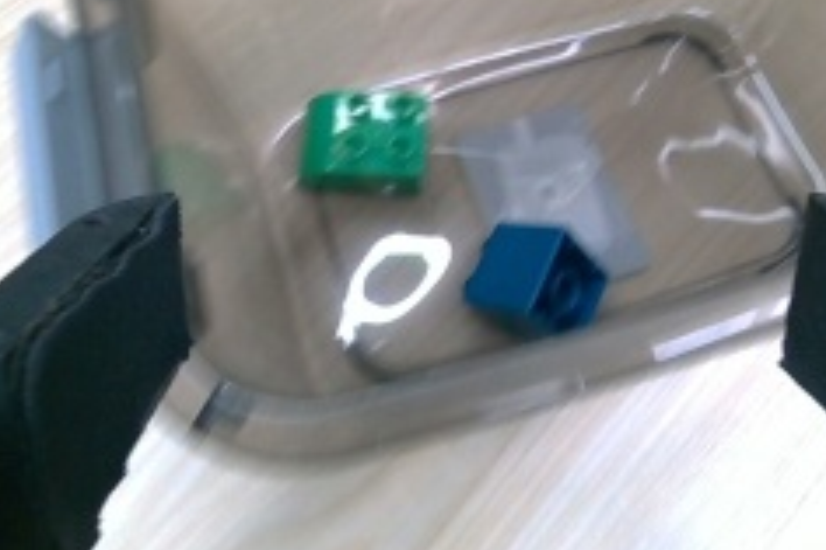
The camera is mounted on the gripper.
Q: How wide do my fingers need to spread to hold the dark blue studded brick located at (x=540, y=278)?
A: Somewhere near 0.04 meters.
Q: Planning a pinch grasp: is the small green studded brick located at (x=362, y=145) narrower than the 0.02 meters finger gap?
A: no
Q: Kindly provide the distance between the small green studded brick located at (x=362, y=145) and the dark blue studded brick located at (x=540, y=278).
A: I get 0.08 meters.
